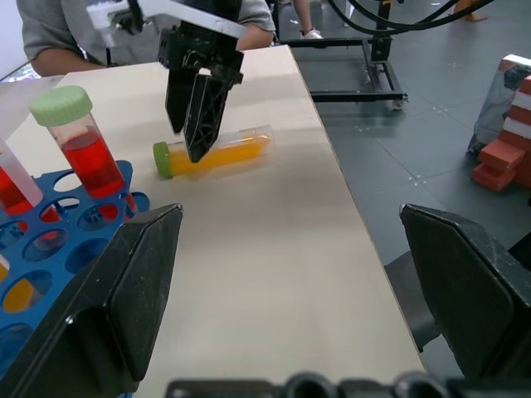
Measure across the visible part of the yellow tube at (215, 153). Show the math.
Actual span: about 11.7 cm
Edges: (155, 163), (269, 145)
Span in pixels = sqrt((269 - 155)^2 + (163 - 145)^2) = 115 px
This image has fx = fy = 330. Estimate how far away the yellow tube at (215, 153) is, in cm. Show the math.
Depth = focal length * actual span / span in pixels = 330 * 11.7 / 115 = 33.6 cm
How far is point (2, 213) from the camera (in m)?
0.24
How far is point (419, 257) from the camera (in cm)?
9.2
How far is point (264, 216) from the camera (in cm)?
28.1
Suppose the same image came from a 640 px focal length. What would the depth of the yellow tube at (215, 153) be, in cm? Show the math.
Depth = focal length * actual span / span in pixels = 640 * 11.7 / 115 = 65.1 cm
